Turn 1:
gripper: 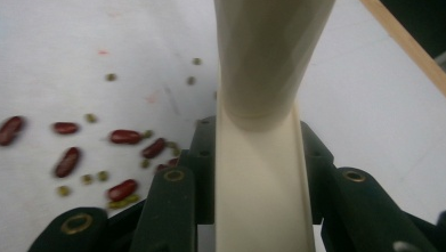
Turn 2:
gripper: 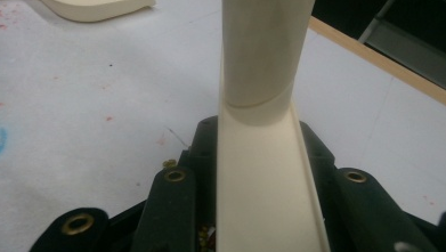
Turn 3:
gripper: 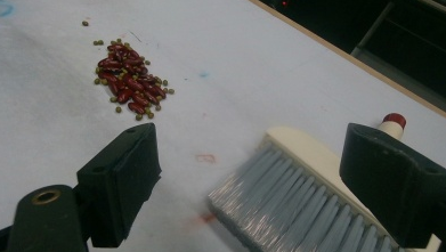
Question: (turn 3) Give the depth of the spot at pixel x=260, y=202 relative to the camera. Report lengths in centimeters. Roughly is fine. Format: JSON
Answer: {"estimate_cm": 15}

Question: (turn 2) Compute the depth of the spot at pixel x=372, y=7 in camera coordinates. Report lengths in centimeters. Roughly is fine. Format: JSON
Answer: {"estimate_cm": 136}

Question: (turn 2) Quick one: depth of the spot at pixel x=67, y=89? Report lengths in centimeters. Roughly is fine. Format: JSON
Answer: {"estimate_cm": 20}

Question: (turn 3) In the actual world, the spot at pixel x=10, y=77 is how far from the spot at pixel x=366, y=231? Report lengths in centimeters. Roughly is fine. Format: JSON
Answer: {"estimate_cm": 27}

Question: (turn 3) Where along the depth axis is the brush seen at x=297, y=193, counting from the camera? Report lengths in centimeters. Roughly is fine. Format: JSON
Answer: {"estimate_cm": 16}

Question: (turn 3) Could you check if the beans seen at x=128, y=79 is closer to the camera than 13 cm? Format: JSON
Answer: {"estimate": false}

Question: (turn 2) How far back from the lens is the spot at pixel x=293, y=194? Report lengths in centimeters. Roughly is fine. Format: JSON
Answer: {"estimate_cm": 7}

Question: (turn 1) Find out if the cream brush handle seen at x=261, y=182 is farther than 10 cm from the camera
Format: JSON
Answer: {"estimate": false}

